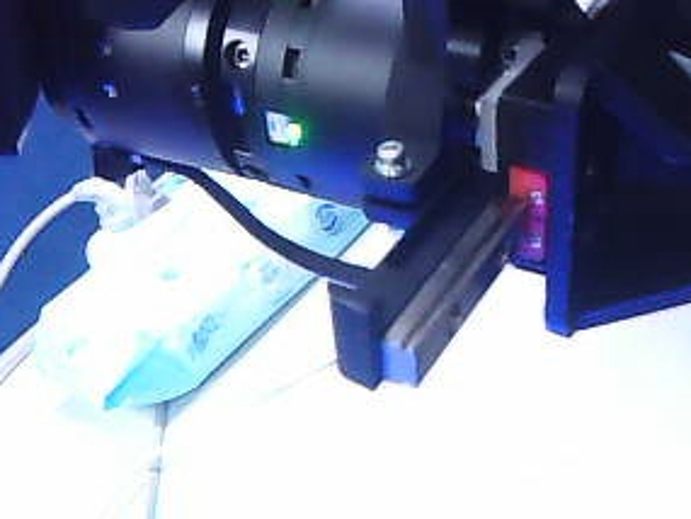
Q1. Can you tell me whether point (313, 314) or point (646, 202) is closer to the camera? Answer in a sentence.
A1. That would be point (646, 202).

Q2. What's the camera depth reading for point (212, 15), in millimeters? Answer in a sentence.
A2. It's 241 mm away.

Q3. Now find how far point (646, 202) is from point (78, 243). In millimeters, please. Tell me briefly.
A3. Around 689 mm, point to point.

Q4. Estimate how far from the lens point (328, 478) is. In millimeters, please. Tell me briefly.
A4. Looks like 530 mm.

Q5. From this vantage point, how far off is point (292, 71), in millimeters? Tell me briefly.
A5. 235 mm, roughly.

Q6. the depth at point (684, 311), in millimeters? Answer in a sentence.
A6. I'd say 492 mm.

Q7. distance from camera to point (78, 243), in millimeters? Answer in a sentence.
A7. It's roughly 862 mm from the lens.

